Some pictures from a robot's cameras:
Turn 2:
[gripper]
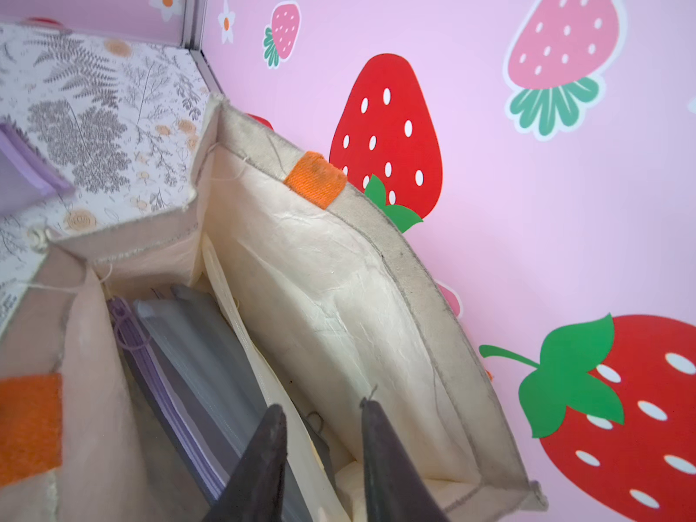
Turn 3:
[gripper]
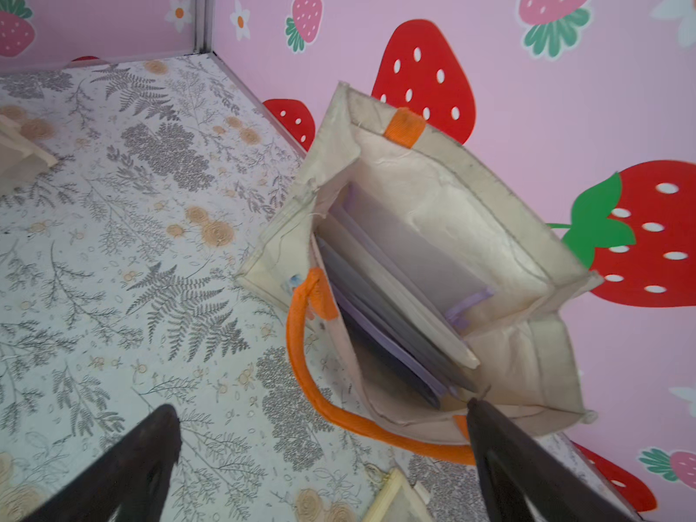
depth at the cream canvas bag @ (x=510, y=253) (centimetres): 34.0
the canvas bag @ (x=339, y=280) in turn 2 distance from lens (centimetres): 28.4
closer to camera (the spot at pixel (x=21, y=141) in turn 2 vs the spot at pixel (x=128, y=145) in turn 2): spot at pixel (x=21, y=141) in turn 2
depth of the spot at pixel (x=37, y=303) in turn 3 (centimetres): 28.3
